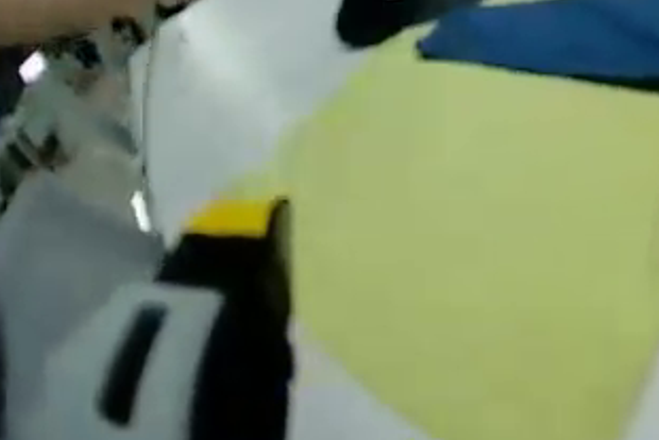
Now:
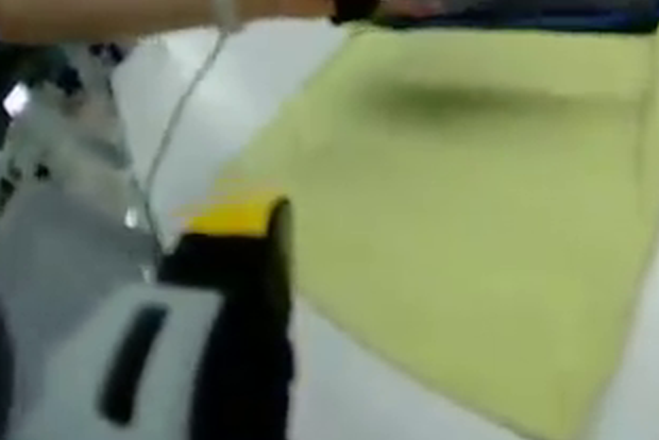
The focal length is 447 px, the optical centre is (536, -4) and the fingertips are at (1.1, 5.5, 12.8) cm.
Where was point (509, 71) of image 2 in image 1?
[533, 117]
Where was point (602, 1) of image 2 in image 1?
[635, 51]
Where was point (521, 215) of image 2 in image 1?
[536, 273]
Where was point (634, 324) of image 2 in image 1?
[649, 391]
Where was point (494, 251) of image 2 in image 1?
[504, 308]
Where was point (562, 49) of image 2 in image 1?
[590, 101]
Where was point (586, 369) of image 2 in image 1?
[597, 434]
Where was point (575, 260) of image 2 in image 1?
[588, 324]
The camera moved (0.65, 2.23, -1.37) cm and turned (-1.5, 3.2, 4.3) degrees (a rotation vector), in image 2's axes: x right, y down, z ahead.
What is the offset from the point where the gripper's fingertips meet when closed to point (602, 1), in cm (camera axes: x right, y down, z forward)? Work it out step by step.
Match in image 1: (635, 51)
Lens distortion: small
Corrected for the turn = (635, 51) rotated by (1.5, -3.2, -4.3) degrees = (612, 32)
Shift in y = 32 - 1 = 31 px
Pixels from centre = 32 - (-4) = 36 px
Depth = (focal length * move down - pixels from centre * move ahead) / shift = (447 * 2.23 - 36 * (-1.37)) / 31 = (996.81 - (-49.32)) / 31 = 1046.13 / 31 = 33.7 cm
Right of the camera = (x - centre x) * depth / focal length = (602 - 536) * 33.7 / 447 = 5.0 cm
Down from the camera = (y - centre y) * depth / focal length = (1 - (-4)) * 33.7 / 447 = 0.4 cm
Offset = (right, down, depth) - fingertips = (5.0, 0.4, 33.7) - (1.1, 5.5, 12.8) = (3.9, -5.1, 20.9) cm
If I closed now, would that point be between the fingertips? no
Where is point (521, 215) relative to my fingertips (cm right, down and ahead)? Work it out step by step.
Match in image 1: (536, 273)
Lens distortion: too large to triangulate
Depth by eye: about 20.8 cm
Right of the camera: about -0.7 cm
Down from the camera: about 11.1 cm
Offset = (right, down, depth) - fingertips = (-0.7, 11.1, 20.8) - (1.1, 5.5, 12.8) = (-1.8, 5.6, 8.0) cm
If I closed now, would that point be between the fingertips? no
